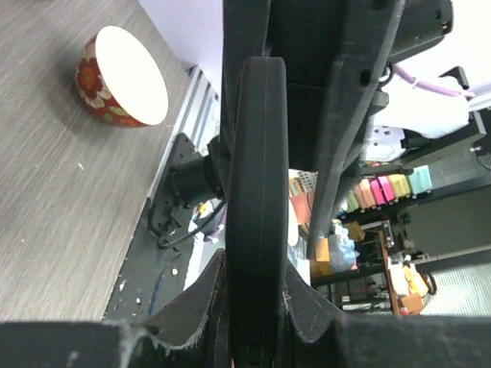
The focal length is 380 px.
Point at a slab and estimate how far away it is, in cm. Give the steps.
Location: (258, 168)
Endpoints: (225, 238), (286, 240)
Size in pixels = √((286 - 225)² + (240 - 238)²) = 61 px
True size ≈ 1.2 cm
Depth = focal length × true size / size in pixels = 380 × 1.2 / 61 = 7.5 cm
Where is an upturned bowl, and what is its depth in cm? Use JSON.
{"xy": [124, 79], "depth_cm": 41.6}
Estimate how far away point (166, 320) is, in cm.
7.9
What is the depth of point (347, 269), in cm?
363.0
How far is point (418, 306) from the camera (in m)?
3.061
